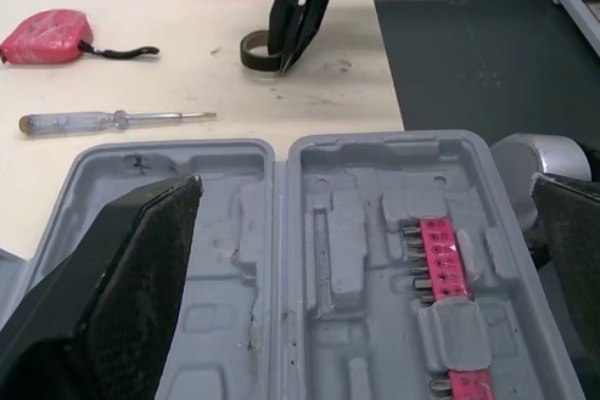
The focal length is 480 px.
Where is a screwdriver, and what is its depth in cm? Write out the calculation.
Location: (34, 124)
Opposite edges: (18, 126), (215, 114)
Size in pixels = sqrt((215 - 18)^2 + (126 - 114)^2) = 197 px
Actual size ≈ 13.1 cm
Distance from the camera = focal length * actual size / size in pixels = 480 * 13.1 / 197 = 31.9 cm
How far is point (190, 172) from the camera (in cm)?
28.9
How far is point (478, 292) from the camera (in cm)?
22.8
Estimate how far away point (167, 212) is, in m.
0.08
